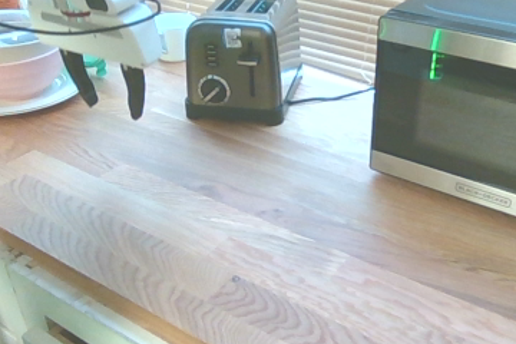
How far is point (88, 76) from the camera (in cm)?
83.2
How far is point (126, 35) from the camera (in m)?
0.716
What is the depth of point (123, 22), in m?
0.696
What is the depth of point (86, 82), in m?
0.832
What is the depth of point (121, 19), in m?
0.695
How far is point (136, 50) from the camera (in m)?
0.722
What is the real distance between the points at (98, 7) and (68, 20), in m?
0.095
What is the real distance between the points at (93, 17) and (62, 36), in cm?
7.9
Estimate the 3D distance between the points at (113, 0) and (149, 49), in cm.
7.7
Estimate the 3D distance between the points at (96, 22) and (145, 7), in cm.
7.1
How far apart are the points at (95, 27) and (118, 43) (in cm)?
3.8
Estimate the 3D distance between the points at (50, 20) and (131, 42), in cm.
14.1
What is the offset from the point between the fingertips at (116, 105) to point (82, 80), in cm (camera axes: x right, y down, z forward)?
-4.5, -3.5, -1.4
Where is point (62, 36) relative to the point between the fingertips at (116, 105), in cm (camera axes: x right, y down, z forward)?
-5.2, -9.0, -6.4
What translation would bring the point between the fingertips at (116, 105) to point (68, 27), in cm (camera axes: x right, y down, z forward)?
-3.7, -9.9, -8.0
